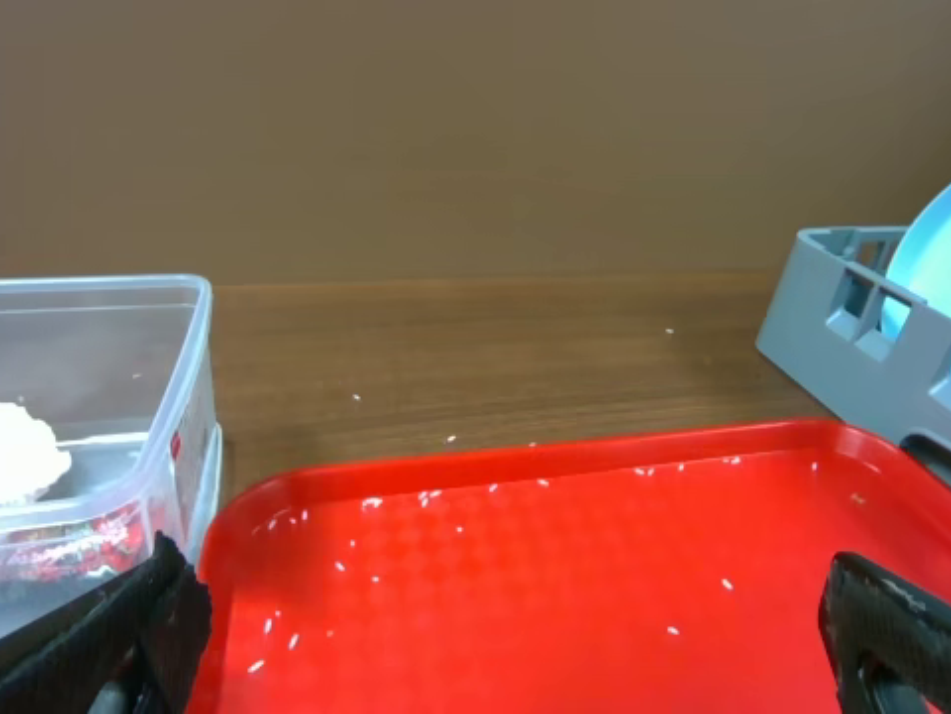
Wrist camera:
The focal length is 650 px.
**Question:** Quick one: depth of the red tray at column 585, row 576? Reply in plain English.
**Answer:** Maybe 317 millimetres.

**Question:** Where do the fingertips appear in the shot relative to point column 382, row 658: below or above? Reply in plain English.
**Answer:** The fingertips appear above point column 382, row 658 in the shot.

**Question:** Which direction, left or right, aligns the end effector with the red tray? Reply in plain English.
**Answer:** My answer: right.

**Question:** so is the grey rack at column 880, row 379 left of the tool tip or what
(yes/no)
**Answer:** no

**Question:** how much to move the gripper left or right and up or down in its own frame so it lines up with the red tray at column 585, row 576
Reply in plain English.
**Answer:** To line the gripper up with the red tray at column 585, row 576 in its own frame, it should move 35 millimetres right and 164 millimetres down.

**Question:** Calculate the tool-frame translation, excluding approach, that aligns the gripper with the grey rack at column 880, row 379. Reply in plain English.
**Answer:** Move the gripper 245 millimetres right and 129 millimetres down.

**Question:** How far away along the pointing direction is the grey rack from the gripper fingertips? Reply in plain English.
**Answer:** 309 millimetres forward.

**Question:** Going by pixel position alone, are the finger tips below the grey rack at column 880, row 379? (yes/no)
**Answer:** Yes.

